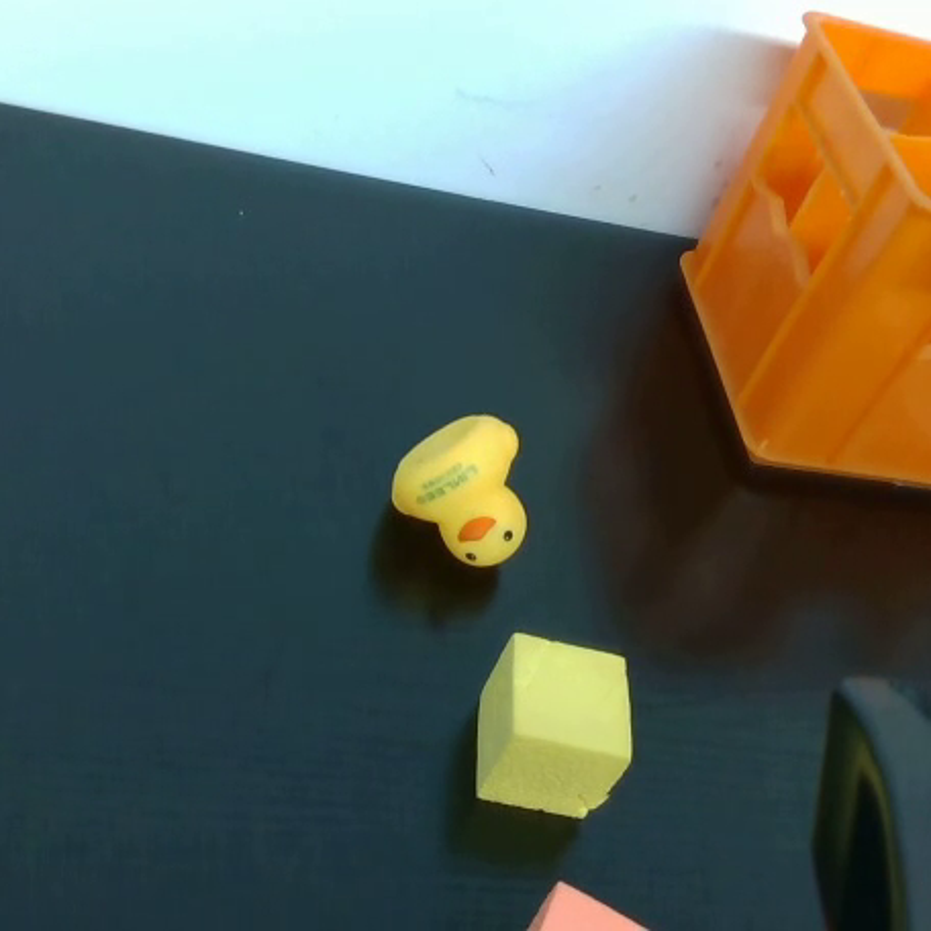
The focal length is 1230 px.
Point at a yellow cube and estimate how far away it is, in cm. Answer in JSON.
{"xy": [556, 701], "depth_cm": 36.6}
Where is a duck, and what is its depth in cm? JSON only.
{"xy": [452, 482], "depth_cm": 42.2}
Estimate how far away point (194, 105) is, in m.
0.578
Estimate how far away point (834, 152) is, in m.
0.502
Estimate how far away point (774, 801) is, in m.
0.409
